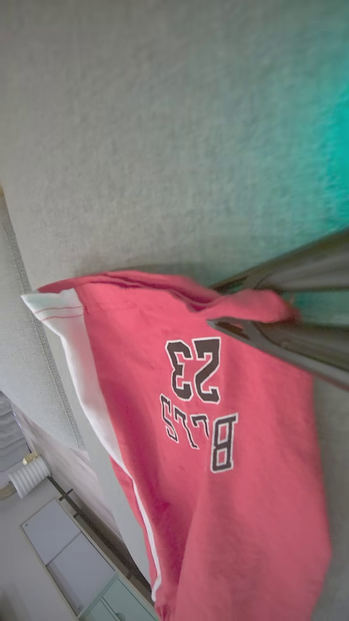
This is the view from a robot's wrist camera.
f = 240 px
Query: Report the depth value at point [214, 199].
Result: Roughly 9.2 centimeters
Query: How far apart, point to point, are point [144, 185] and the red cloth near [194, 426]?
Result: Roughly 12.3 centimeters
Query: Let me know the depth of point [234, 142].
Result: Roughly 8.2 centimeters
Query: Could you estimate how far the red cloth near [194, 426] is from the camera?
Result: Roughly 12.8 centimeters
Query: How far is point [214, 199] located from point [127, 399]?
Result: Roughly 13.2 centimeters
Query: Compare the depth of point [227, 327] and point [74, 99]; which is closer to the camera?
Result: Point [227, 327]
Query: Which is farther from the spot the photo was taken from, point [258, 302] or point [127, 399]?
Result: Point [127, 399]
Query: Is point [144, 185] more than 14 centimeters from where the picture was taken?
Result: No
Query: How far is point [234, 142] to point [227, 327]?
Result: Roughly 6.5 centimeters
